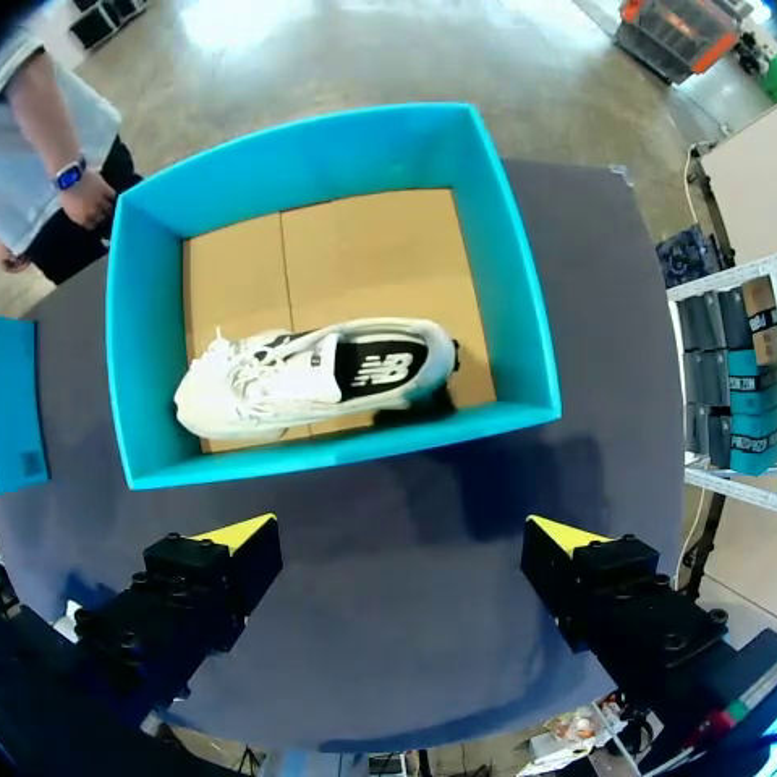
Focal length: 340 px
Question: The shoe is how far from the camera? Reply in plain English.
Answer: I'd estimate 27.1 cm.

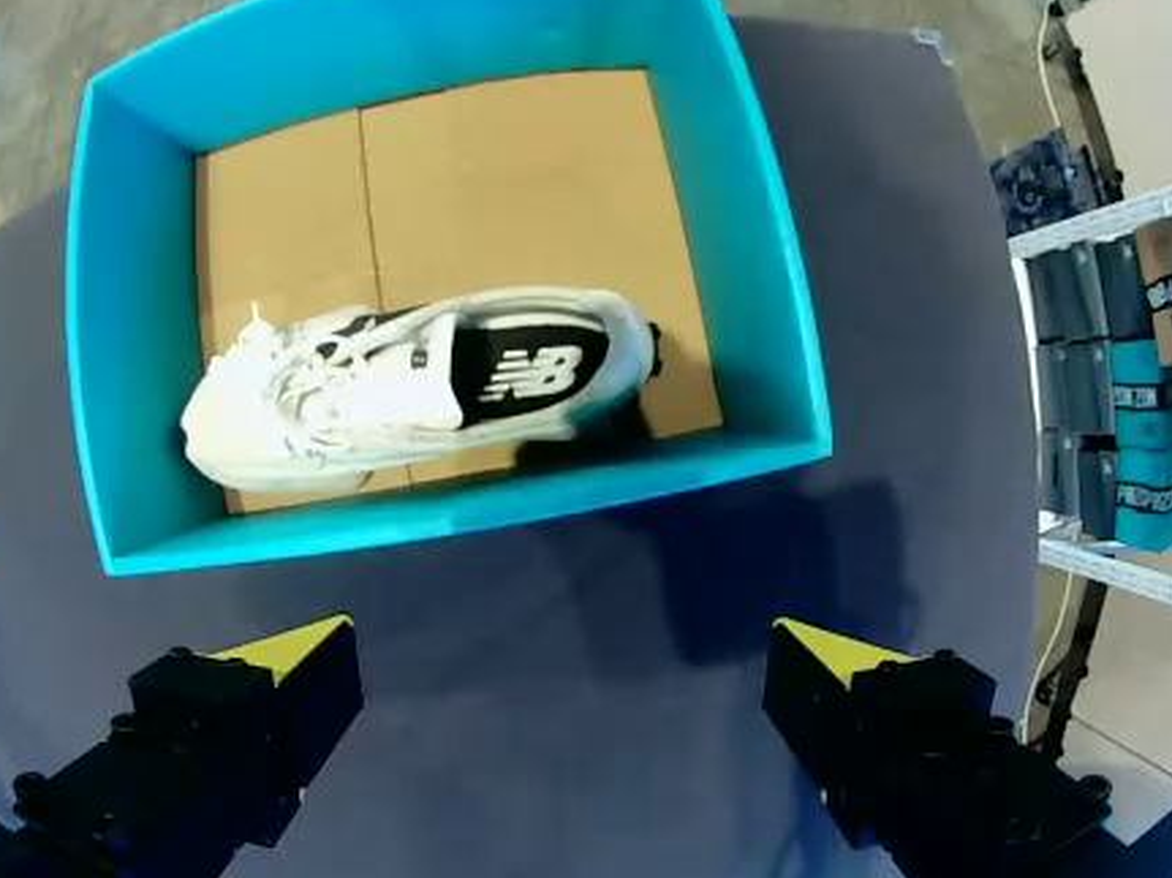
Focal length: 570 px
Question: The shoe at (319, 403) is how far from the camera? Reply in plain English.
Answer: I'd estimate 27.2 cm.

